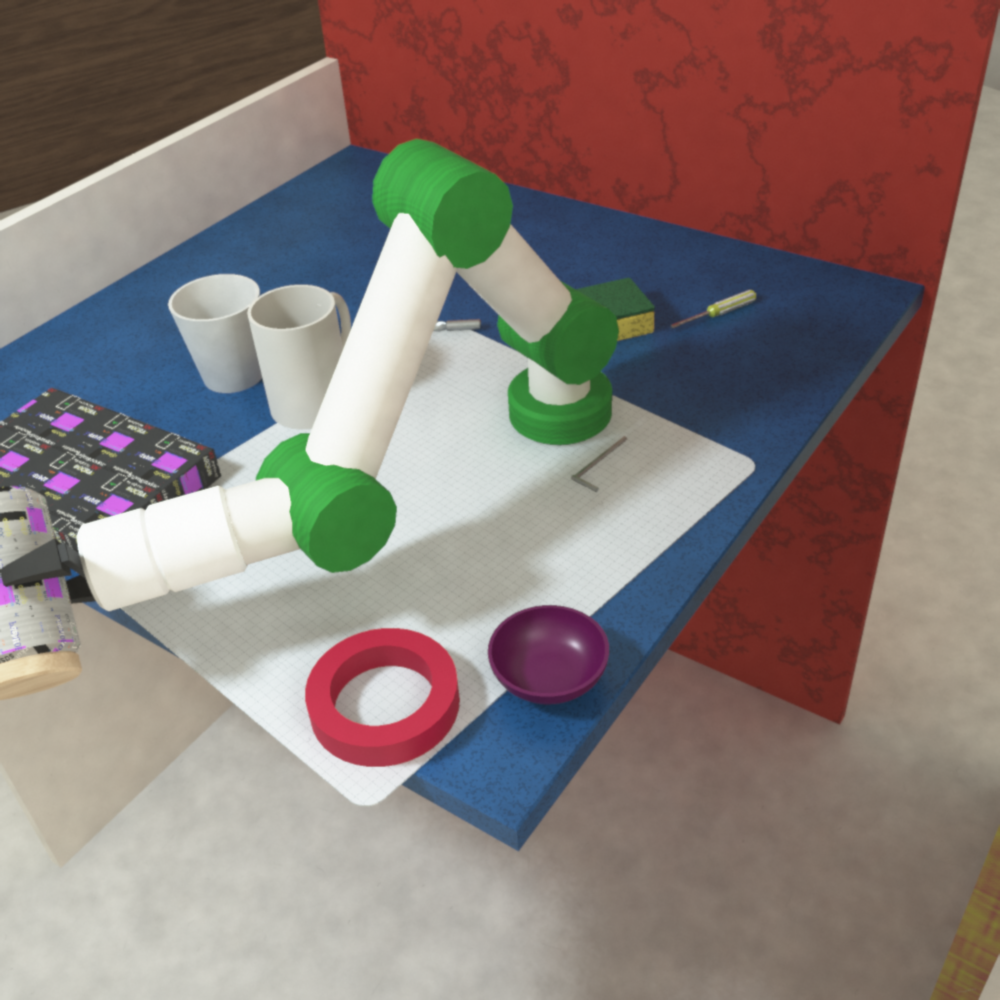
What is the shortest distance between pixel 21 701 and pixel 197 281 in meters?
0.66

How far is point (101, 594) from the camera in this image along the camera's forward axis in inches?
32.20

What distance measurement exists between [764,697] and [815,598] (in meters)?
0.25

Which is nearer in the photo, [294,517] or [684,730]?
[294,517]

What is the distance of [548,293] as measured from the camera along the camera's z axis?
97.9 cm

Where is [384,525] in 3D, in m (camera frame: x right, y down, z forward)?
(-0.088, 0.019, 0.863)

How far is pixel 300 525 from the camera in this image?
2.716 feet

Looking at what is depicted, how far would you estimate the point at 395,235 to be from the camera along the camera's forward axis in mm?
871

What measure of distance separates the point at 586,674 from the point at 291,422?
43.2 cm

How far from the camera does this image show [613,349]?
104.8 cm

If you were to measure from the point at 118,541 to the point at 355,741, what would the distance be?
0.22 metres

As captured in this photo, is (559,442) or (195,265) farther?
(195,265)

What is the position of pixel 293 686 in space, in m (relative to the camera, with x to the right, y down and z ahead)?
(-0.159, 0.144, 0.873)

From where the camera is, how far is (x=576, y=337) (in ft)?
3.31

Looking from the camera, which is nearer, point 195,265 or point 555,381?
point 555,381

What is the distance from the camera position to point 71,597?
34.53 inches

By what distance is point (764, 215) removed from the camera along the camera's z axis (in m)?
1.33
